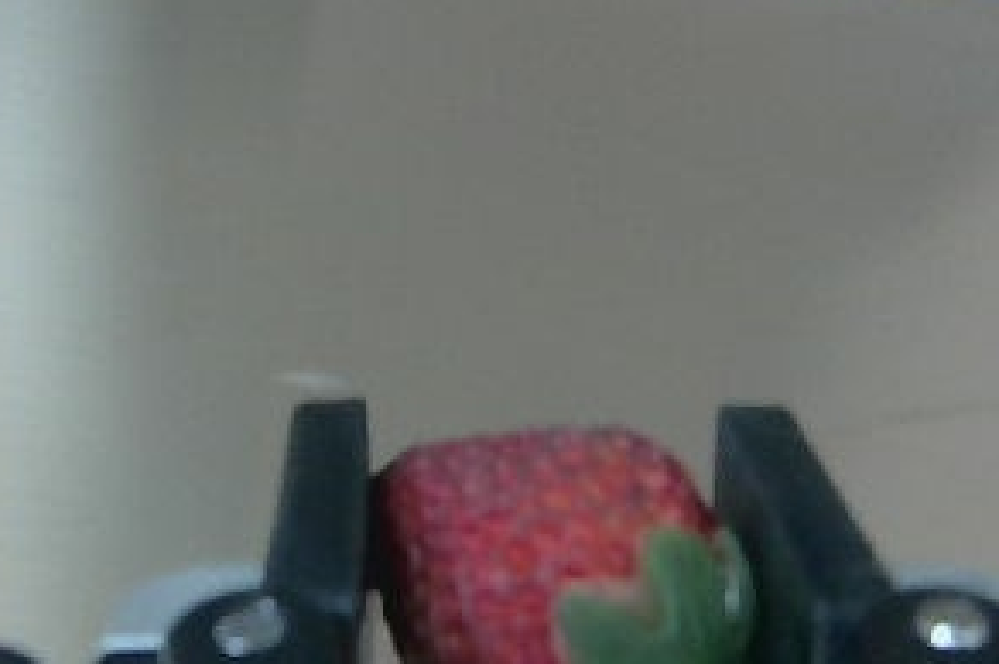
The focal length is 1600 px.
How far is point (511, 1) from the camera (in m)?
0.19
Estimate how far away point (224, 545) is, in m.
0.22
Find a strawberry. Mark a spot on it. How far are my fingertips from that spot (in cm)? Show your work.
Where the fingertips would meet: at (548, 506), depth ~ 15.9 cm
Strawberry: at (562, 583), depth ~ 12.5 cm
Forward = object depth - fingertip depth = 12.5 - 15.9 = -3.4 cm
Right of the fingertips ~ -0.1 cm
Down from the fingertips ~ -0.2 cm
Total distance = sqrt(forward**2 + right**2 + down**2) = sqrt((-3.4)**2 + (-0.1)**2 + (-0.2)**2) = 3.4 cm
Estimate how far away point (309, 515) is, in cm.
13.2
